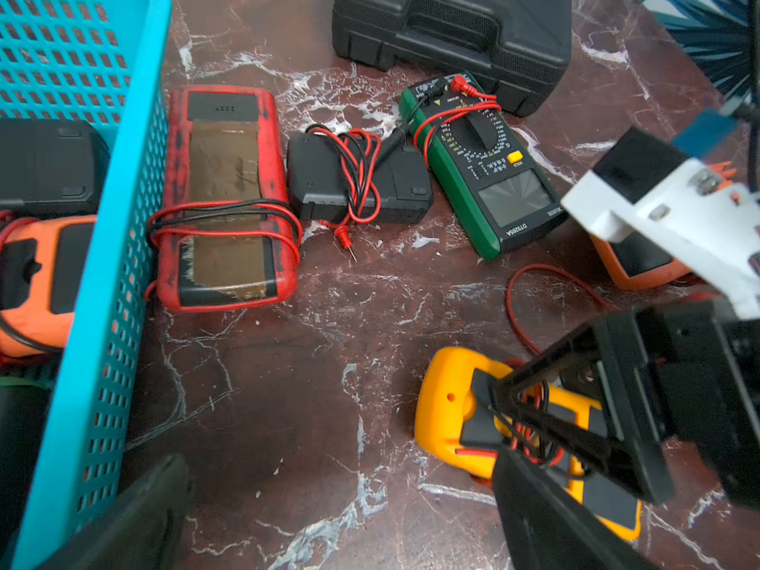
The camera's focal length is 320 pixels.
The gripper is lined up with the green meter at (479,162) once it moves twelve centimetres right and five centimetres up.
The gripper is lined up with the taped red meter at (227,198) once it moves eight centimetres left and four centimetres up.
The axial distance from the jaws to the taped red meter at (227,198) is seventeen centimetres.
